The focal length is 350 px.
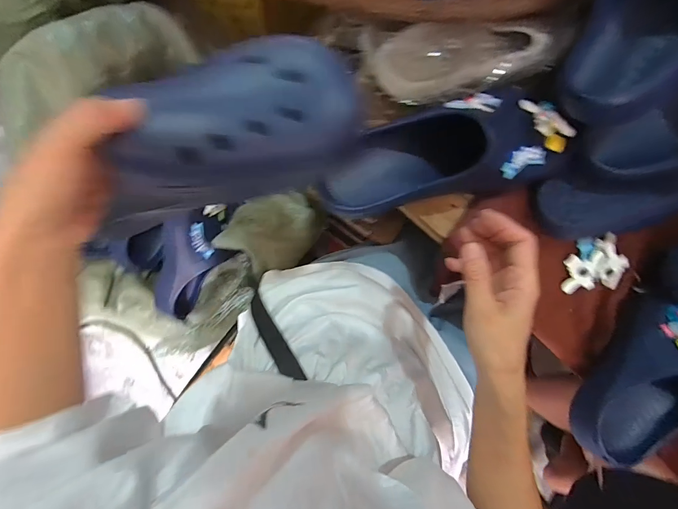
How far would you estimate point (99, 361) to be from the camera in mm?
1013

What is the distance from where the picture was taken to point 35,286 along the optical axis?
8.99 inches

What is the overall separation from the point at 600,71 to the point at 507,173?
0.381 feet

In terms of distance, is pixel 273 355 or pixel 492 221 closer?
pixel 492 221

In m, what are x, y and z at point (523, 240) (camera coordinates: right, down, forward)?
(0.155, -0.012, 0.294)

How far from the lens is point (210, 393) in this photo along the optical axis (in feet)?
1.259

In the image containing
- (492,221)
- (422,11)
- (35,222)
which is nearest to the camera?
(35,222)

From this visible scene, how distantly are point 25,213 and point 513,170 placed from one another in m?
0.402

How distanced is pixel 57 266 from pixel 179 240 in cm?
41.0

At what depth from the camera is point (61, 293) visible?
9.84 inches

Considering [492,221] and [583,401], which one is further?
[583,401]

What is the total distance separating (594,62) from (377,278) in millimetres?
353

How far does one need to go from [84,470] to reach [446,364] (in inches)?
17.63

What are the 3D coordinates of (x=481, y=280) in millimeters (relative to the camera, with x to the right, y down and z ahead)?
(117, 21, 289)

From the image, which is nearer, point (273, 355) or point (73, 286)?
point (73, 286)

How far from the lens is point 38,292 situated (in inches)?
9.14

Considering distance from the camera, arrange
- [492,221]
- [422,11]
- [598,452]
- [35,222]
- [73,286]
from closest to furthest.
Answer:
[35,222], [73,286], [492,221], [422,11], [598,452]

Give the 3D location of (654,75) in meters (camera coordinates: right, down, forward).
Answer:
(0.269, -0.152, 0.299)

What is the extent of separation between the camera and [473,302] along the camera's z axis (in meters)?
0.291

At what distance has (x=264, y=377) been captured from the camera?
1.291 feet

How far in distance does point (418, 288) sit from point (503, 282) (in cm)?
27.4

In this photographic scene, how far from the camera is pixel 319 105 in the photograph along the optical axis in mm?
241

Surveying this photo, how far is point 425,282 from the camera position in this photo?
567 mm
